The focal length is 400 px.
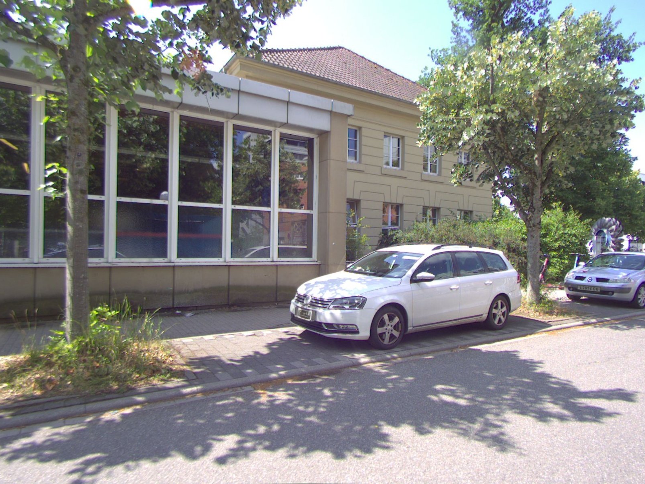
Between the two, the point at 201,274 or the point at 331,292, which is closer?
the point at 331,292

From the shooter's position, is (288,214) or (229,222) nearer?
(229,222)

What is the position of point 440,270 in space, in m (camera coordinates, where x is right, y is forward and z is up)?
(1.91, 6.48, -0.45)

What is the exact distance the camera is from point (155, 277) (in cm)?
786

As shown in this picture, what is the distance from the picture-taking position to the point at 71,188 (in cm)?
428

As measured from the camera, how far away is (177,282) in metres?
8.11

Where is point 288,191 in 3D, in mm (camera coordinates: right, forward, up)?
(-996, 11475, 1405)

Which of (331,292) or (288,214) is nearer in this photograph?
(331,292)

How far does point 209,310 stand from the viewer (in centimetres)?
821

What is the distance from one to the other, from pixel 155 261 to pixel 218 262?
128 centimetres

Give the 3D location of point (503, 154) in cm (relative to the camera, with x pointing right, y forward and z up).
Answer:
(419, 936, 195)

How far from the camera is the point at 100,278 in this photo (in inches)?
290

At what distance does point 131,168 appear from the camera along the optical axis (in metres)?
24.5

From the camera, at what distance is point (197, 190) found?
19933 mm

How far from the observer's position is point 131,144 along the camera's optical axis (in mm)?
11770

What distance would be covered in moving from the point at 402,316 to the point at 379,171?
13271 millimetres

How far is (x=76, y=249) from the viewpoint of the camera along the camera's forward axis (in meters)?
4.29

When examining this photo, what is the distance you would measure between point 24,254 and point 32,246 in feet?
0.75

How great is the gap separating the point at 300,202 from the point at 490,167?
487 cm

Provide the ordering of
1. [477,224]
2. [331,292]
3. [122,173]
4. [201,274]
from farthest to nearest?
[122,173] → [477,224] → [201,274] → [331,292]

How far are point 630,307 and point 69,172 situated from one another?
39.7 feet

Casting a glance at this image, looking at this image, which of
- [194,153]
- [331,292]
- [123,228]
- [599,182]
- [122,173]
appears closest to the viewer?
[331,292]

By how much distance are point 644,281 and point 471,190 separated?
12.0 metres
